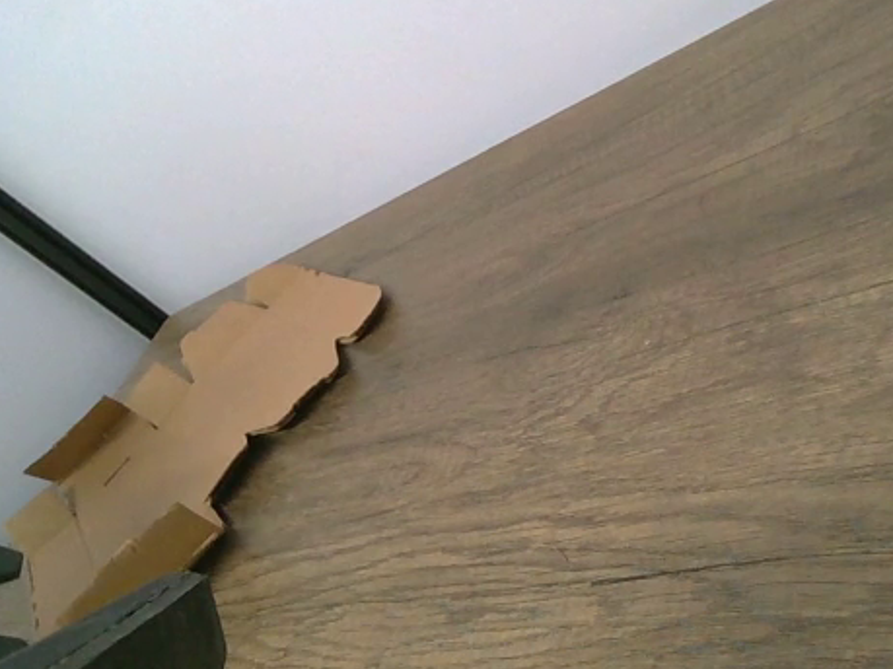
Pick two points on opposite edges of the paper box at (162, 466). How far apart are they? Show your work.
Actual size ≈ 34.5 cm
Edge pixels: (31, 591), (357, 282)
Size in pixels = √((357 − 31)² + (591 − 282)²) = 449 px
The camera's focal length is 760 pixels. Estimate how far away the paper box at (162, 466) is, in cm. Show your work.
Distance from the camera = focal length × actual size / size in pixels = 760 × 34.5 / 449 = 58.4 cm
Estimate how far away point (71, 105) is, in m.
0.725
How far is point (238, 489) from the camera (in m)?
0.506
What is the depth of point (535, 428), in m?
0.361
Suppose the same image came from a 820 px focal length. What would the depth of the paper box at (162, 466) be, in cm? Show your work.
Distance from the camera = focal length × actual size / size in pixels = 820 × 34.5 / 449 = 63.0 cm
